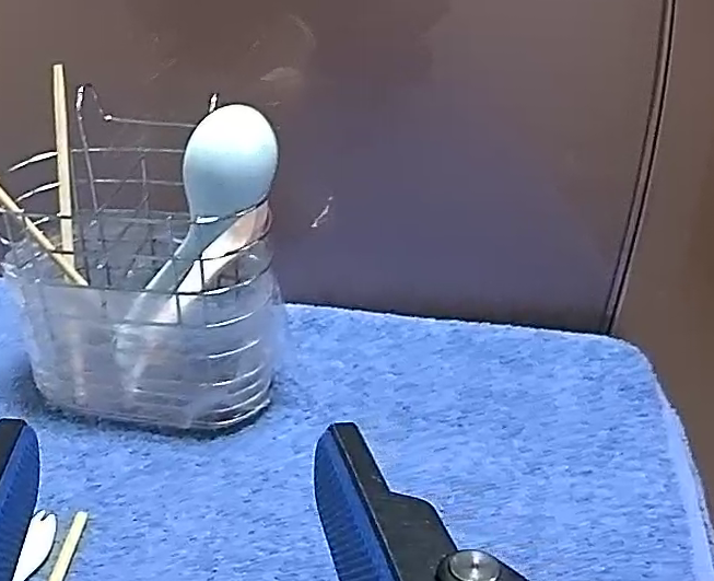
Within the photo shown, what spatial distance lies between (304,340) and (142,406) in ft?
0.406

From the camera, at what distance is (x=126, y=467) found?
12.84 inches

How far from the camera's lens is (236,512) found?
12.28 inches

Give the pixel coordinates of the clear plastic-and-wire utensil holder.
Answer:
(154, 333)

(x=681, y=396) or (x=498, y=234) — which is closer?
(x=498, y=234)

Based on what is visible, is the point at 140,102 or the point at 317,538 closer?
the point at 317,538

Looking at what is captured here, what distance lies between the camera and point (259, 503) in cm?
31.8

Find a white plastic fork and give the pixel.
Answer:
[37, 547]

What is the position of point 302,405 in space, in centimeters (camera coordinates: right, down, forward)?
(-3.0, 6.5, 38.1)

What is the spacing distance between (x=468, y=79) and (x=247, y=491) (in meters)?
0.265

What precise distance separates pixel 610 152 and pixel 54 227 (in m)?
0.339

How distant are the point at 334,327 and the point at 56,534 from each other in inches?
8.82

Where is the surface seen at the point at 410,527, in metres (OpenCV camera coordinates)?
(0.009, 0.033, 0.090)

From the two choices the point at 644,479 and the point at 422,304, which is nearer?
the point at 644,479

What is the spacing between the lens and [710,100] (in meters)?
0.389

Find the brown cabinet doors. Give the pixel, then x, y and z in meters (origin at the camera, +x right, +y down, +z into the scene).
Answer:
(270, 86), at (-0.049, -0.123, 0.395)

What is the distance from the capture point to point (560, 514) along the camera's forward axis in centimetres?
32.4

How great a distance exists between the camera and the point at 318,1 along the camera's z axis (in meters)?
0.367

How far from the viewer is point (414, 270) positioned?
1.512ft

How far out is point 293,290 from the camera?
18.57 inches

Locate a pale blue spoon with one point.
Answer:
(229, 166)
